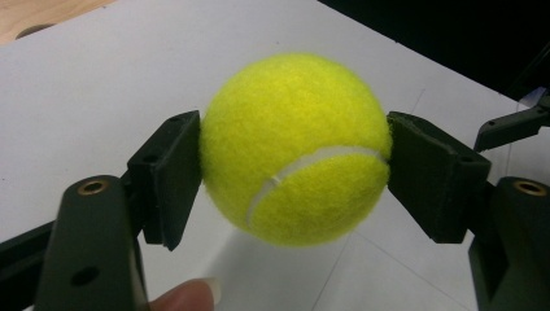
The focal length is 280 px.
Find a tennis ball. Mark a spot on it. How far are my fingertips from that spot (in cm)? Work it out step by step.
Where the fingertips would meet: at (287, 143), depth ≈ 10.8 cm
Tennis ball: at (296, 139), depth ≈ 6.5 cm
Forward = object depth - fingertip depth = 6.5 - 10.8 = -4.3 cm
Right of the fingertips ≈ 0.0 cm
Down from the fingertips ≈ 0.1 cm
Total distance = √(forward² + right² + down²) = √((-4.3)² + 0.0² + 0.1²) = 4.3 cm
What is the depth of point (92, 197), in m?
0.067
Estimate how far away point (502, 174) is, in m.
0.241
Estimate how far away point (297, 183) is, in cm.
6.6
